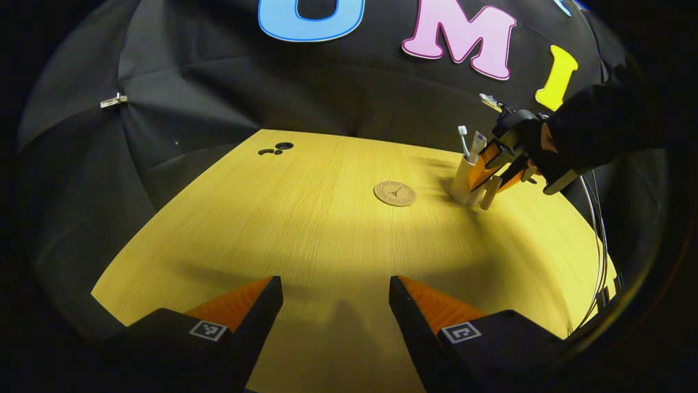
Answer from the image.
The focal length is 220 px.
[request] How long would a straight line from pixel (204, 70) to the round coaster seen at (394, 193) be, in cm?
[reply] The real-world distance between pixel (204, 70) and the round coaster seen at (394, 193) is approximately 66.6 centimeters.
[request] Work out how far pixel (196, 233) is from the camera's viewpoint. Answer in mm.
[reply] In this image, the depth of pixel (196, 233) is roughly 281 millimeters.
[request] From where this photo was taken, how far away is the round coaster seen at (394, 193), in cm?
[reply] The round coaster seen at (394, 193) has a depth from the camera of 43.2 centimeters.
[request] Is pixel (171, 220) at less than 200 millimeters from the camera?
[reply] no
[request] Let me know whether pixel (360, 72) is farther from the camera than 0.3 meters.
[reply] yes
